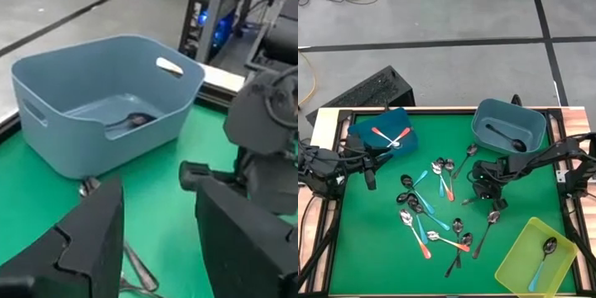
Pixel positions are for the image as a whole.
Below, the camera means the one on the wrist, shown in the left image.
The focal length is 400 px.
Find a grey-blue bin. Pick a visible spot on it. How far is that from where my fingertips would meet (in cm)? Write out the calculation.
Where the fingertips would meet: at (160, 195), depth ≈ 11.0 cm
Grey-blue bin: at (94, 102), depth ≈ 70.0 cm
Ahead = object depth − fingertip depth = 70.0 − 11.0 = 59.0 cm
Right of the fingertips ≈ -6.2 cm
Down from the fingertips ≈ -5.9 cm
Distance = √(ahead² + right² + down²) = √(59.0² + (-6.2)² + (-5.9)²) = 59.6 cm
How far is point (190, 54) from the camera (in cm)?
266.9
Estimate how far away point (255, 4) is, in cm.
311.4
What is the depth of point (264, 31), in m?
0.430
